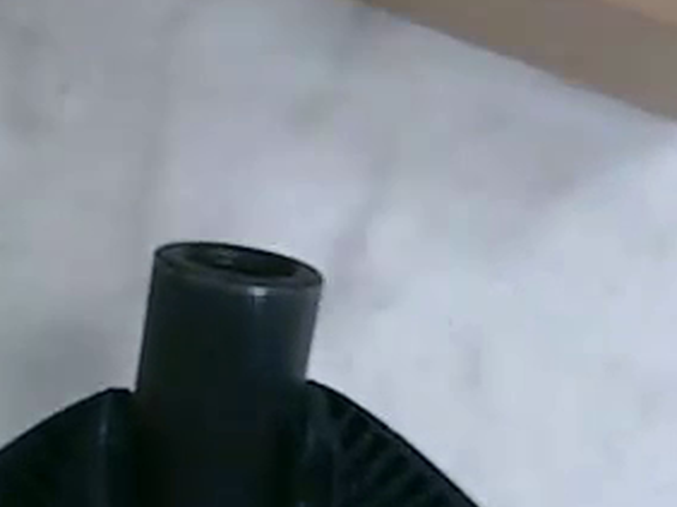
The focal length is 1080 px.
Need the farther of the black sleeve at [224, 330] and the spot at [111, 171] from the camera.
The spot at [111, 171] is deeper.
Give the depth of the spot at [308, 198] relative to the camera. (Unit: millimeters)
The depth is 155 millimetres.
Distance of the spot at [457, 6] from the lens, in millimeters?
Maybe 139 millimetres.
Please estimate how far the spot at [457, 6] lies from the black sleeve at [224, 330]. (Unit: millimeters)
Just about 53 millimetres.
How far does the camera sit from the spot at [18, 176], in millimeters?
The spot at [18, 176] sits about 153 millimetres away.
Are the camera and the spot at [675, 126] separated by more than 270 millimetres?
no
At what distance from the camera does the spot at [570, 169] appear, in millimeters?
Looks like 156 millimetres.
